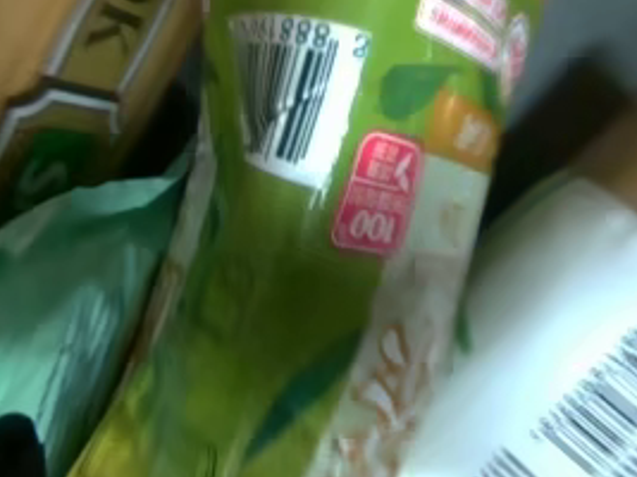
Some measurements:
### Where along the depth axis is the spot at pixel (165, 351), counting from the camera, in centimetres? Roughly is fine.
approx. 11 centimetres

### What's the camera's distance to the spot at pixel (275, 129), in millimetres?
approx. 96 millimetres

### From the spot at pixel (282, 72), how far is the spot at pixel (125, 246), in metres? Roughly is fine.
approx. 0.04 metres

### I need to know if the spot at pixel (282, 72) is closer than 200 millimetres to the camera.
yes

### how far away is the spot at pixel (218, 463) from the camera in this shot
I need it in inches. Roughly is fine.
approx. 4 inches

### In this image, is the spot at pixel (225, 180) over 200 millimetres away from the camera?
no

